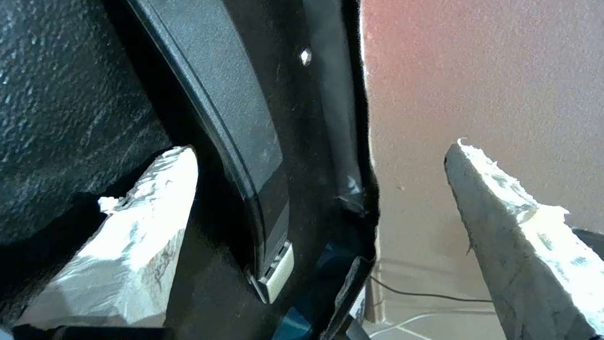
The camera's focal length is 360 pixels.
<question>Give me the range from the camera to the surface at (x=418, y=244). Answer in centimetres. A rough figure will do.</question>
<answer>About 60 cm.</answer>
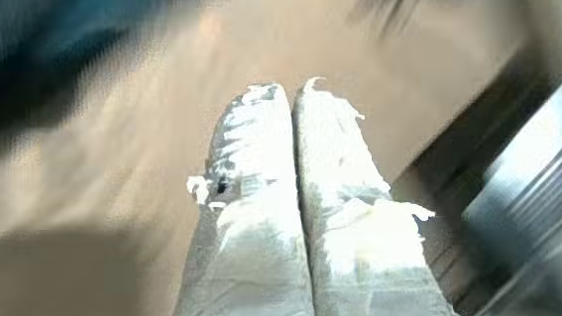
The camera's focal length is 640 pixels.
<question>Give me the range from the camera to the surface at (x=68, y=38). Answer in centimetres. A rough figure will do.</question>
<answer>About 21 cm.</answer>
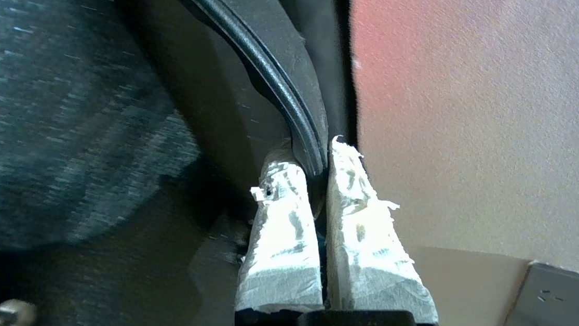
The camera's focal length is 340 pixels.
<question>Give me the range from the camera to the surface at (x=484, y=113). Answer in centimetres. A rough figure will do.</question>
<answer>About 34 cm.</answer>
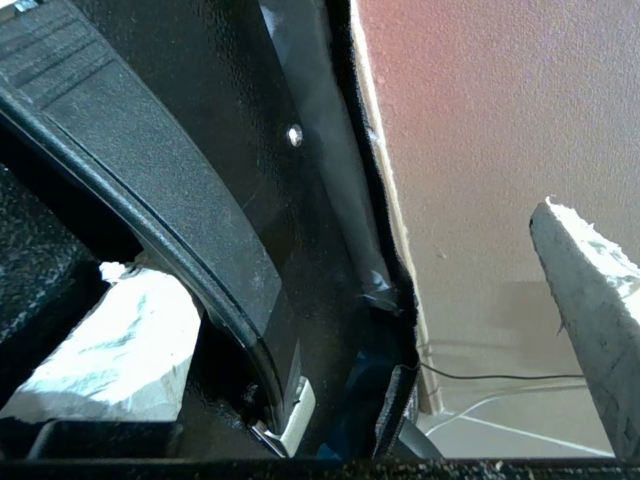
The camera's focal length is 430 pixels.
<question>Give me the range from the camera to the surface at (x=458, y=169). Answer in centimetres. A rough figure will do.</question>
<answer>About 44 cm.</answer>
